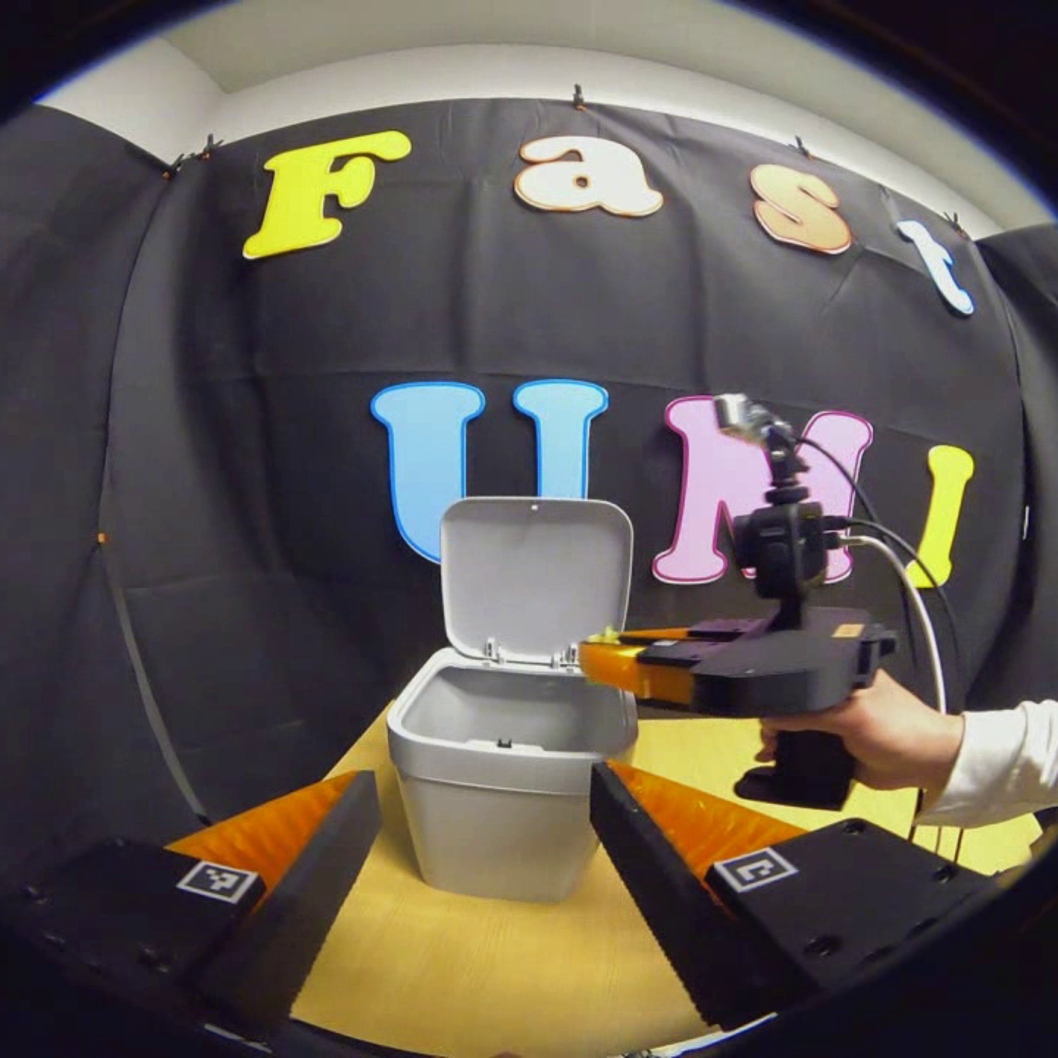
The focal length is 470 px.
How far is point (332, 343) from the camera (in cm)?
63.1
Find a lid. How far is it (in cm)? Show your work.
Position in the image: (532, 553)
Endpoints: (441, 578), (629, 582)
Apparent size = sqrt((629 - 441)**2 + (582 - 578)**2) = 188 px
True size ~ 19.5 cm
Distance = focal length * true size / apparent size = 470 * 19.5 / 188 = 48.8 cm
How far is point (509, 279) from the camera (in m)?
0.58
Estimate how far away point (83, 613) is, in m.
0.51
